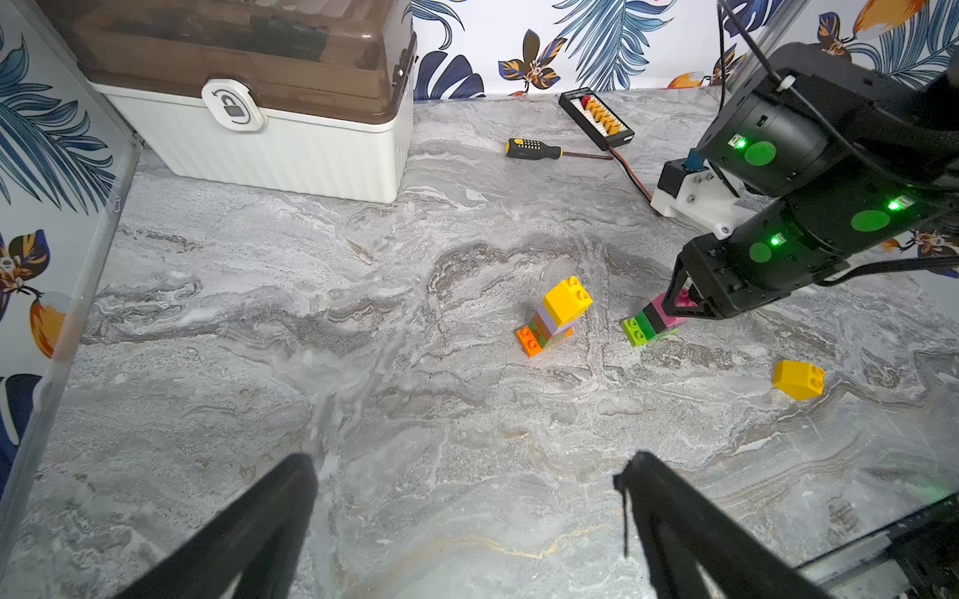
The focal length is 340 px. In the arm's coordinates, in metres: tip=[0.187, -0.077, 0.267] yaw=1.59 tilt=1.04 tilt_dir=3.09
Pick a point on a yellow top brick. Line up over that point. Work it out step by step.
Yellow top brick: at (567, 300)
Spot straight below the gripper: (440, 499)
Offset right in the image: about 0.113 m
Offset up in the image: about 0.154 m
Image right, in the arm's axes = (cos(yaw), sin(yaw)) = (cos(1.59), sin(1.59)) = (-0.019, 1.000)
Image up, in the arm's axes = (-sin(yaw), cos(yaw)) = (-1.000, -0.019)
Move = offset right * image right + offset up * image up = 0.113 * (-0.019, 1.000) + 0.154 * (-1.000, -0.019) = (-0.156, 0.110) m
Target = tip + move = (0.187, -0.077) + (-0.156, 0.110) = (0.031, 0.033) m
Length of the move = sqrt((-0.156)^2 + 0.110^2) = 0.191 m
Already lined up (within 0.02 m)? 0.191 >= 0.02, so no
